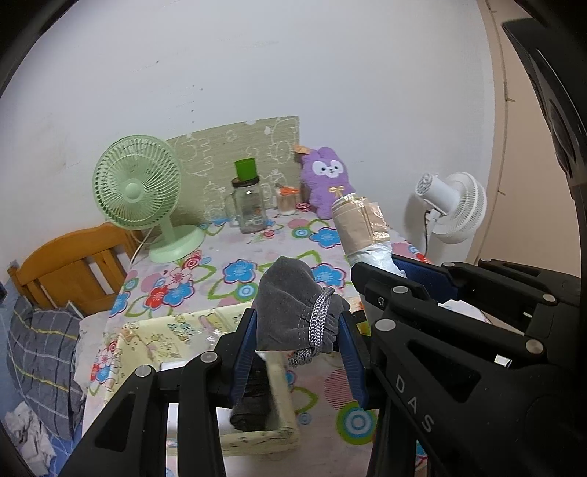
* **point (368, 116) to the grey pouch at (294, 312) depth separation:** 49.3 centimeters.
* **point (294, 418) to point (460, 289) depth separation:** 5.8 centimeters.
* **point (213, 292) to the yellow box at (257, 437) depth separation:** 27.7 centimeters.
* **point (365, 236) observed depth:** 13.1 centimeters.
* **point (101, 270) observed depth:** 59.7 centimeters.
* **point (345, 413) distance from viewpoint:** 21.4 centimeters.
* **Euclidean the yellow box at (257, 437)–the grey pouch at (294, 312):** 11.0 centimeters.
